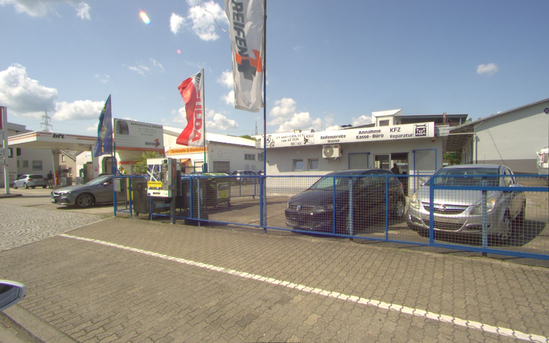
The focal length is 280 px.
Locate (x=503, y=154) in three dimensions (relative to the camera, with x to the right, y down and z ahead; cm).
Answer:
(2167, -203, 2664)

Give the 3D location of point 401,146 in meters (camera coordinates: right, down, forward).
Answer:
(6.04, -1.37, 13.40)

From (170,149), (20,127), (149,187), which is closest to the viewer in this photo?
(149,187)

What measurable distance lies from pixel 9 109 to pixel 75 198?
14.8m

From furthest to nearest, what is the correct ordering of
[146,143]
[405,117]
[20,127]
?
[405,117] > [20,127] > [146,143]

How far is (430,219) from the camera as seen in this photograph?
540cm

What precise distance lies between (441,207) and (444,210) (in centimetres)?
63

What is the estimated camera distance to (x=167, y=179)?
750 centimetres

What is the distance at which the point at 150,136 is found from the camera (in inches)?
416

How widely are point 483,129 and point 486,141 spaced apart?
3.84ft

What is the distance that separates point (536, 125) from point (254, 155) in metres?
29.1

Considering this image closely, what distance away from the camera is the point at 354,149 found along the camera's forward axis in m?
14.6

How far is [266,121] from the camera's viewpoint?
6.26m

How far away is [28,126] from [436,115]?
9011 cm

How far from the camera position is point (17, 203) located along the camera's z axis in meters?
14.2

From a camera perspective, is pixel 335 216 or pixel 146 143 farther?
pixel 146 143

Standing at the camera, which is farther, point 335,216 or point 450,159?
point 450,159

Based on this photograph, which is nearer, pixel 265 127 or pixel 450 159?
pixel 265 127

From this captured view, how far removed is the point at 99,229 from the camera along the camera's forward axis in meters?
7.32

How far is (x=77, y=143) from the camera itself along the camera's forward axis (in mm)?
28081

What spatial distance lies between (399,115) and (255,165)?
52.3m

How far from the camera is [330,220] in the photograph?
239 inches

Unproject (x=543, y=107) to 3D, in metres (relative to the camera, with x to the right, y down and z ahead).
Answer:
(23.97, -5.98, 25.09)
